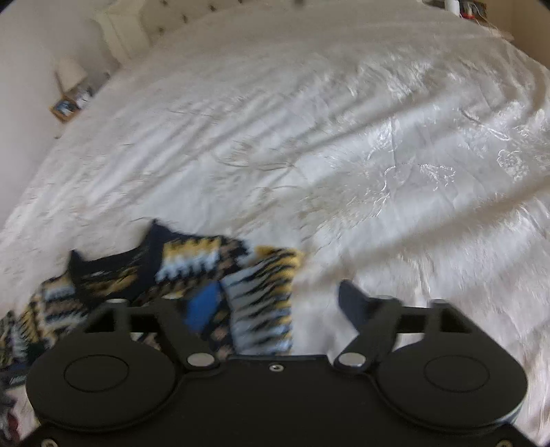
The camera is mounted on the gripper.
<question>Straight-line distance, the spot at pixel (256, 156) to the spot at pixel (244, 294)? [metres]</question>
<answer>0.176 metres</answer>
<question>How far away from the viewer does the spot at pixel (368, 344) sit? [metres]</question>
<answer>0.062 metres</answer>
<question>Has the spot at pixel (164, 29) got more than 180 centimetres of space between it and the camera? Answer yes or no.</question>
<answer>no</answer>
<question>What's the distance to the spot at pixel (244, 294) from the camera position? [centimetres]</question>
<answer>20.7 centimetres</answer>
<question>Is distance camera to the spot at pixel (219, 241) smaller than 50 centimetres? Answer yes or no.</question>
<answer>yes</answer>
